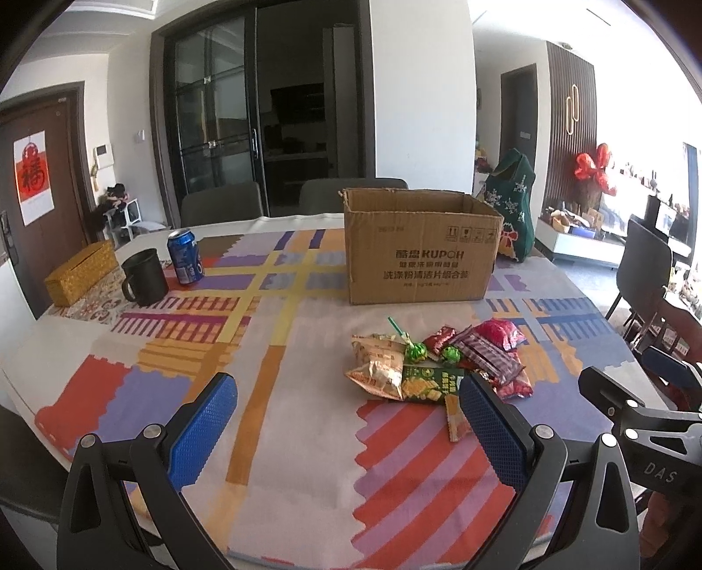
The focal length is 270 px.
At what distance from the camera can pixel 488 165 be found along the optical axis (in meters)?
3.108

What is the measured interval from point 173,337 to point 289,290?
219 mm

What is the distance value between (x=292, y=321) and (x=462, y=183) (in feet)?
4.884

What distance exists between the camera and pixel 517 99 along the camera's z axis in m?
2.208

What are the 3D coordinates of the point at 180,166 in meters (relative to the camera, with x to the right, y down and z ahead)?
(-1.241, -0.977, 1.540)

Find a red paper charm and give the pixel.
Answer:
(33, 176)

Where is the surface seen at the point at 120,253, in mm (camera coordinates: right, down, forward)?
(-863, -171, 747)

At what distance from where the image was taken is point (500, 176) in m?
0.487

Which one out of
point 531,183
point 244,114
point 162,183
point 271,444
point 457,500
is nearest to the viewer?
point 457,500

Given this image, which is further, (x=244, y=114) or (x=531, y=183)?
(x=244, y=114)

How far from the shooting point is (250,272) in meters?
0.530

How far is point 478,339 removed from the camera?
309 millimetres

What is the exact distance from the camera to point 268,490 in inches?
7.43

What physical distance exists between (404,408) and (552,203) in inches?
112.30

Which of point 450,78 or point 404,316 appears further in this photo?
point 450,78

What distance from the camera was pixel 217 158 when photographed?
60.83 inches

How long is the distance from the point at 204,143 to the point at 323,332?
1.866m

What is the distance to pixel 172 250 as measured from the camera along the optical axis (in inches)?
17.72
